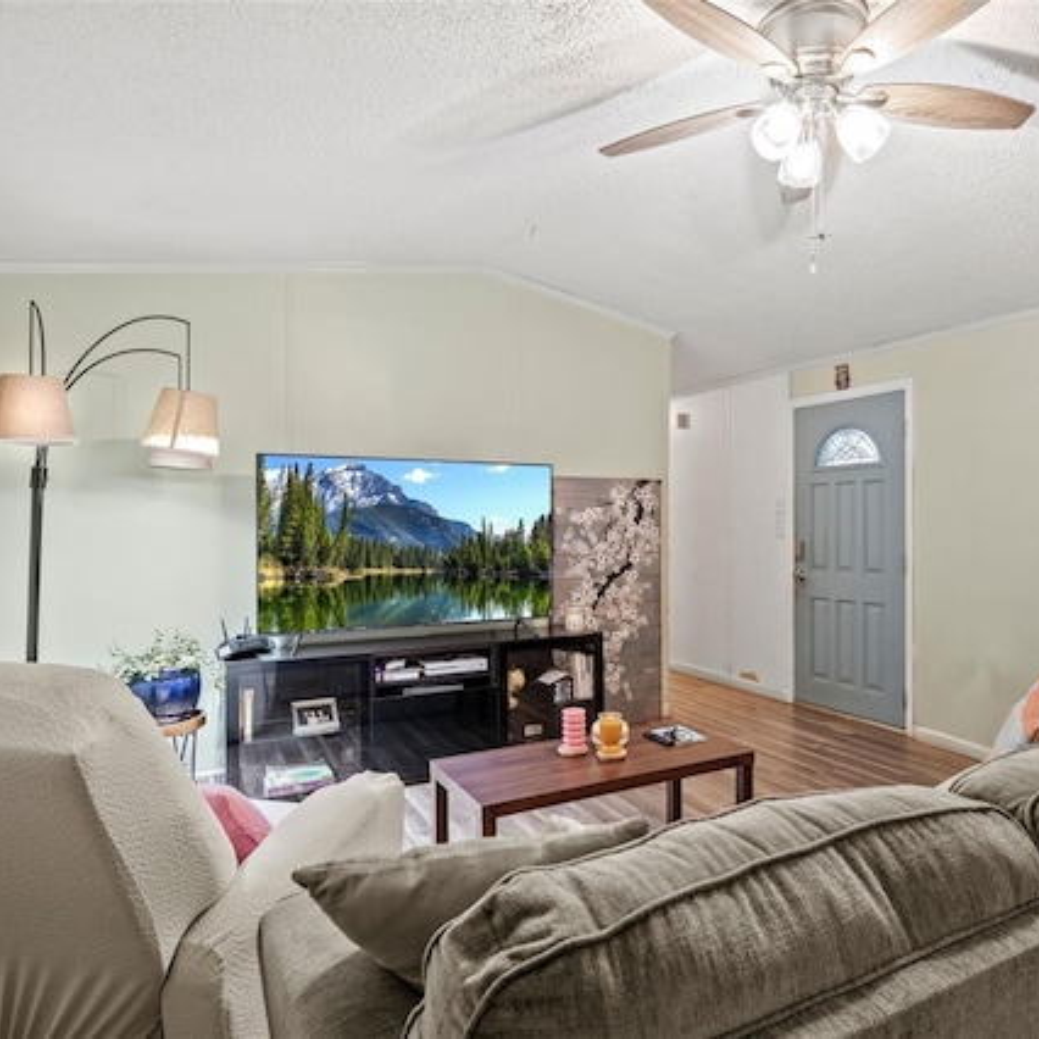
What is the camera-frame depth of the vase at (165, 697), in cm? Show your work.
Edges: (128, 684), (202, 684)
Real span across the line of sight ≈ 27.6 cm
Span in the image = 202 − 128 = 74 px
Focal length ≈ 780 px
Distance from the camera = focal length × real span ÷ span in the image = 780 × 27.6 ÷ 74 = 290.9 cm
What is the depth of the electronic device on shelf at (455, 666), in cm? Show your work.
Edges: (421, 668), (489, 663)
Real span across the line of sight ≈ 32.2 cm
Span in the image = √((489 − 421)² + (668 − 663)²) = 68 px
Distance from the camera = focal length × real span ÷ span in the image = 780 × 32.2 ÷ 68 = 369.4 cm
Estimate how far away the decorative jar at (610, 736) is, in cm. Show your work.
Edges: (609, 711), (609, 761)
Real span across the line of sight ≈ 16.3 cm
Span in the image = 761 − 711 = 50 px
Distance from the camera = focal length × real span ÷ span in the image = 780 × 16.3 ÷ 50 = 254.3 cm
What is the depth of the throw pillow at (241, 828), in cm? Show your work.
Edges: (205, 783), (245, 860)
Real span across the line of sight ≈ 17.7 cm
Span in the image = √((245 − 205)² + (860 − 783)²) = 87 px
Distance from the camera = focal length × real span ÷ span in the image = 780 × 17.7 ÷ 87 = 158.7 cm
